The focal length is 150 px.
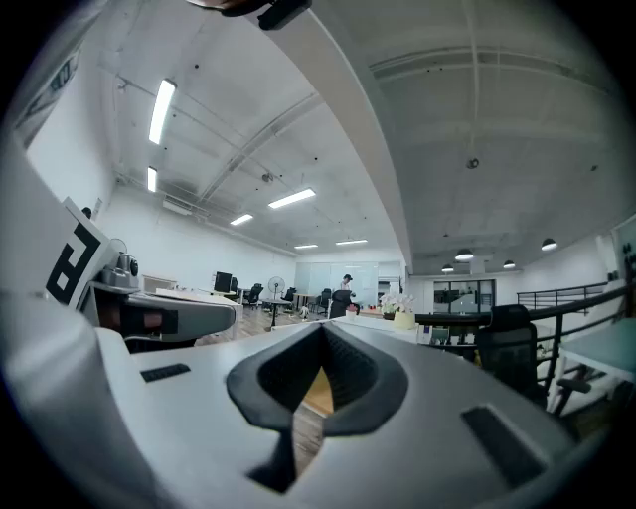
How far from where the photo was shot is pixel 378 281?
482.6cm

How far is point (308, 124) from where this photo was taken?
1.80 meters

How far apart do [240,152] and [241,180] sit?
894mm

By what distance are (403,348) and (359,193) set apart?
334.4 cm

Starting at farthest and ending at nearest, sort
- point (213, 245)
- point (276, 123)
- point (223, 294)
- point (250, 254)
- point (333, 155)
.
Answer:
point (250, 254), point (213, 245), point (223, 294), point (333, 155), point (276, 123)

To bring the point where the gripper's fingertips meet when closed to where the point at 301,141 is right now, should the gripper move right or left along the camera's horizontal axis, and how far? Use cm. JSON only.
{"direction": "left", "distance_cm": 32.6}

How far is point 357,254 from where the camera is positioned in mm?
5372

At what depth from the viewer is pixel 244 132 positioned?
1.89 metres

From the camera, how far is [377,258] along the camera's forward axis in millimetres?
5065

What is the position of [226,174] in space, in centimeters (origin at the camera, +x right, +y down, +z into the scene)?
(-214.8, -171.8, 280.9)

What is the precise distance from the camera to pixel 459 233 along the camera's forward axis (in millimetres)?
2973

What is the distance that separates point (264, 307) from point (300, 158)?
4465 millimetres

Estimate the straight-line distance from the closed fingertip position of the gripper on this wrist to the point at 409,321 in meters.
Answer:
0.67

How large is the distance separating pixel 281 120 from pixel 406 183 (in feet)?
7.02

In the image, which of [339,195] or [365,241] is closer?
[339,195]

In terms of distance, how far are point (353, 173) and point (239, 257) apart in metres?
4.55

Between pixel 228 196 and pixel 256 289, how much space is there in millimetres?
3023

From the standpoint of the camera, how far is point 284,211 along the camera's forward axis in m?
4.00

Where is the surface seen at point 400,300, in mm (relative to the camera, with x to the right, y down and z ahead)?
(342, 215, 593)

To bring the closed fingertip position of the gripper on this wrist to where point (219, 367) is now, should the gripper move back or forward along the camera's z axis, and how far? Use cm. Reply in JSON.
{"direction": "back", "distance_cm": 6.1}

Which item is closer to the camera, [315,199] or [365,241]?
[315,199]

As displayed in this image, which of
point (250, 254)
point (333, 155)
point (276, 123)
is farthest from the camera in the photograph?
point (250, 254)

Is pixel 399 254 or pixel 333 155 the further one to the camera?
pixel 399 254

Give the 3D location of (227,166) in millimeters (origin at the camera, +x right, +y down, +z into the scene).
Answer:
(-1980, -1766, 2579)

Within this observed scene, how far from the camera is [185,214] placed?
3750mm

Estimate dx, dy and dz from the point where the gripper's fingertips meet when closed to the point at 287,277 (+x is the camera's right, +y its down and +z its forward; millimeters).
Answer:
(-1331, 977, 5581)

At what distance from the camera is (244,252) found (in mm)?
5135
